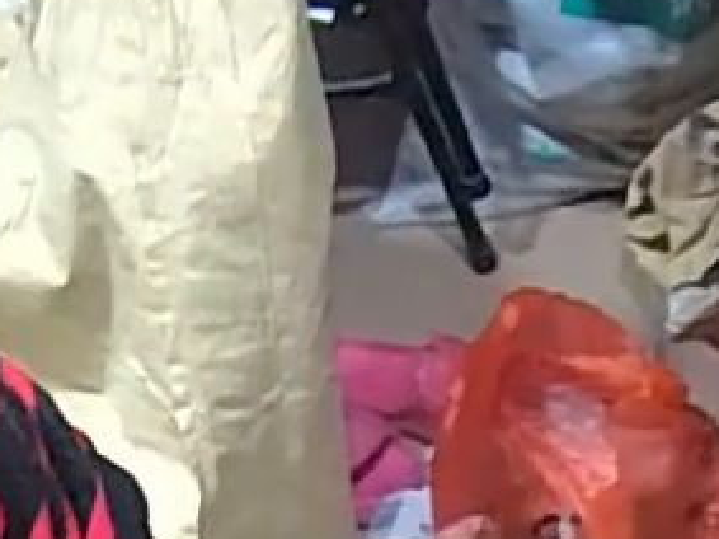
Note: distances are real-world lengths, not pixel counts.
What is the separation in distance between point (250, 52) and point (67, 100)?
0.098m

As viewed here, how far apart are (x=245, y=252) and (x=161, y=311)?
5.3 centimetres

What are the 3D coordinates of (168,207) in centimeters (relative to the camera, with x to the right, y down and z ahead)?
(-10.0, -3.3, 79.8)

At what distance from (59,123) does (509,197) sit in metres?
0.701

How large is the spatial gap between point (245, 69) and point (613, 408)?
422mm

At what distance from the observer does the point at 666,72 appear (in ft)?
3.855

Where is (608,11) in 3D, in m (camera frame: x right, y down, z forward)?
(0.194, -0.200, 1.145)

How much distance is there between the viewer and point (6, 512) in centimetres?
31.1

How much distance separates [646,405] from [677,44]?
28.4 cm

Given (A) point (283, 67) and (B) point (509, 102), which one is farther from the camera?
(B) point (509, 102)

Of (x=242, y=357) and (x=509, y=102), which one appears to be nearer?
(x=242, y=357)

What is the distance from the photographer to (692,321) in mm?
1088

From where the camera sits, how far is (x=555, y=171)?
139.1 centimetres

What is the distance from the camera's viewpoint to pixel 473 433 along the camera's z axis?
112.2 centimetres

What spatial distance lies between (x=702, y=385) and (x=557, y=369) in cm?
26.3

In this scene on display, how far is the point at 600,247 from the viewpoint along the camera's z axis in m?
1.284

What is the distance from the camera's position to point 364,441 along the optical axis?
48.57 inches

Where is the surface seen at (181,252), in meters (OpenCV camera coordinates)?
(-0.092, -0.009, 0.788)

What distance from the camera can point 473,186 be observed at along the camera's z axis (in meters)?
1.311

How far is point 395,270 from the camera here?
4.615 feet
